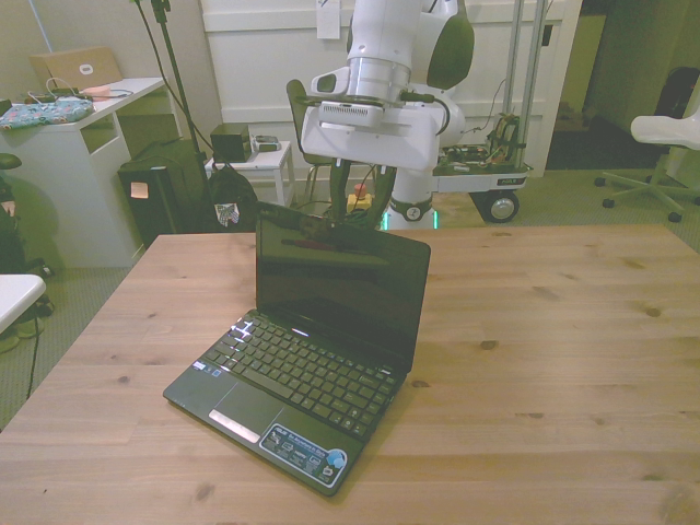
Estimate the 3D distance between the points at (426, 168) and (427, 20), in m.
0.225
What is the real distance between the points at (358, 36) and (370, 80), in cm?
6.1
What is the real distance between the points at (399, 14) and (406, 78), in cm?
7.1
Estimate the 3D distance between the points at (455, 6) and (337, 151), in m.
0.297
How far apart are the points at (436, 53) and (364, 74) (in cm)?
13.3
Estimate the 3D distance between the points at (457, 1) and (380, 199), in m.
0.343
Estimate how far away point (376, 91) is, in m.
0.537
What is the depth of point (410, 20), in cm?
52.7
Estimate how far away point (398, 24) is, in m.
0.521
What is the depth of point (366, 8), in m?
0.524
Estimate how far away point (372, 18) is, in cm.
52.2
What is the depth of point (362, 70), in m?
0.536
